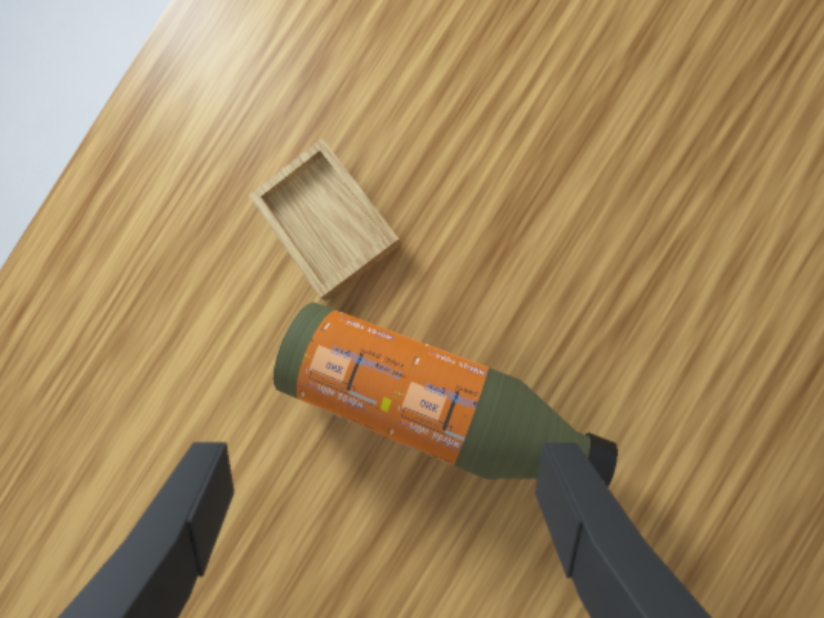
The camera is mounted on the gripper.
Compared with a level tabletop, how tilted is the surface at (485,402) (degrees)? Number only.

24

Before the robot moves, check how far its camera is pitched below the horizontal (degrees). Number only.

80

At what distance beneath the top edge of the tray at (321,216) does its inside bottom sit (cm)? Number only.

0.8

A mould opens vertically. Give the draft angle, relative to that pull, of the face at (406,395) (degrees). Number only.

89

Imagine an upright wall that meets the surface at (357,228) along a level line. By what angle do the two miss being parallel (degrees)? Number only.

90

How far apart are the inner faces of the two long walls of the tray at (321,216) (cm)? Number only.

5.1

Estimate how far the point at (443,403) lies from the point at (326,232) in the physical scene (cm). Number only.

14.2

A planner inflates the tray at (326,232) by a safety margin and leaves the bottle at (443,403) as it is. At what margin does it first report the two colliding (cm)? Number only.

0.8

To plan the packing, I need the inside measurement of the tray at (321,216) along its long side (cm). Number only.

7.6

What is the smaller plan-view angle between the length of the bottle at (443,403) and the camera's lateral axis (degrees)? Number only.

21

